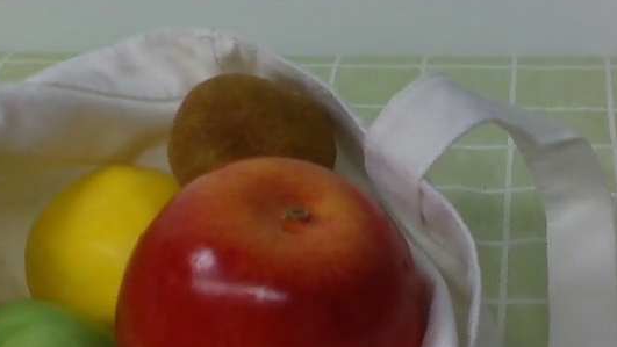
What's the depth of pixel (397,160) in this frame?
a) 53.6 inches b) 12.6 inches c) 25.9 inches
b
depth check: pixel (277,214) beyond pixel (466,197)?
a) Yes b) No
b
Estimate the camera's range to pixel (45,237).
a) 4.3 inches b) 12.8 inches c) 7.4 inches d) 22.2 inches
b
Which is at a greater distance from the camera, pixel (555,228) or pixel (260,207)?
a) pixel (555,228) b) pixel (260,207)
a
